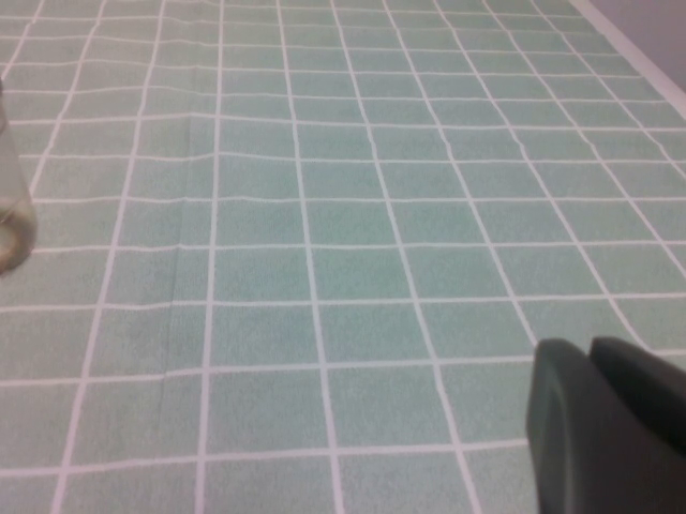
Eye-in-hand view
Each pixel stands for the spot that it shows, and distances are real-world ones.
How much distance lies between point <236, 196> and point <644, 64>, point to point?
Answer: ~37.6 centimetres
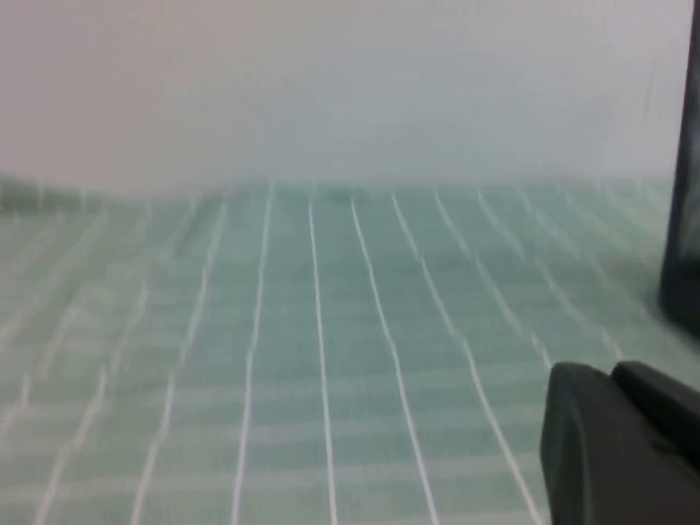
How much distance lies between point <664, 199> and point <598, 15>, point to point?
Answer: ~20.9 centimetres
